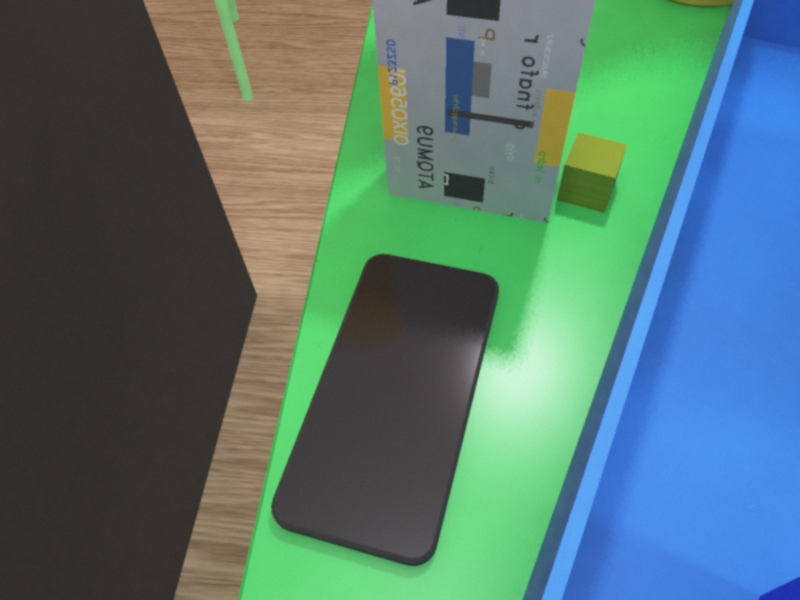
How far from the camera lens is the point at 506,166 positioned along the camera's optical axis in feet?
1.193

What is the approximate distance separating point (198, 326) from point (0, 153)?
1.711 ft

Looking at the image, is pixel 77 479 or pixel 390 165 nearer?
pixel 390 165

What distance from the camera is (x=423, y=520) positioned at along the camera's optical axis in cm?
28.9

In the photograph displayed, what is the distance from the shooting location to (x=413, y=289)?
35.9cm

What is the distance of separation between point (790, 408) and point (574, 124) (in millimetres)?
220

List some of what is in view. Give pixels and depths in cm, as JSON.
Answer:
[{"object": "block", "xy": [591, 172], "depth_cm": 37.4}]

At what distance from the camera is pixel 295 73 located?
6.010 feet

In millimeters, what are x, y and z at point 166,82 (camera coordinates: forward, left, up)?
(936, 330, 307)

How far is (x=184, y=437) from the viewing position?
107.4 cm

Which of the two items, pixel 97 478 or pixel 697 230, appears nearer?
pixel 697 230

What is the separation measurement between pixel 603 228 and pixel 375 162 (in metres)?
0.148

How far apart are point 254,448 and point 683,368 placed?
100.1 cm

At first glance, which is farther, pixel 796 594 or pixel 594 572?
pixel 594 572

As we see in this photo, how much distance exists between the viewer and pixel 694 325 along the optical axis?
0.344m

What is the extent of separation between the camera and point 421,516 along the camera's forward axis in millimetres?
290

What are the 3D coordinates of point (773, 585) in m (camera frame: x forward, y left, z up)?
(0.273, -0.154, -0.118)

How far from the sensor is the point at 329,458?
0.306 m
